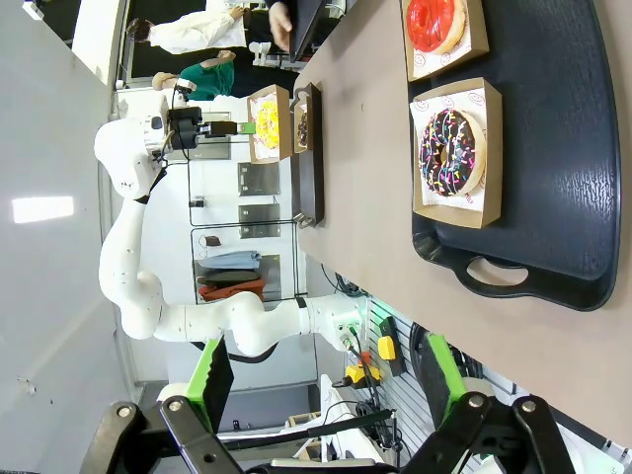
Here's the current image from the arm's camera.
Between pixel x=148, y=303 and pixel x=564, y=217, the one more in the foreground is pixel x=564, y=217.
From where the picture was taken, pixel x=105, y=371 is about 3268 mm away.
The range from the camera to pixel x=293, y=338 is 4584 mm.
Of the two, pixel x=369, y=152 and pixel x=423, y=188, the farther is pixel x=369, y=152.
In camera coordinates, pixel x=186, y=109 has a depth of 662 mm.
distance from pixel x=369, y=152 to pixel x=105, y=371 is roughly 3928 mm
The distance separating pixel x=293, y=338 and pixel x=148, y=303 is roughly 3853 mm.
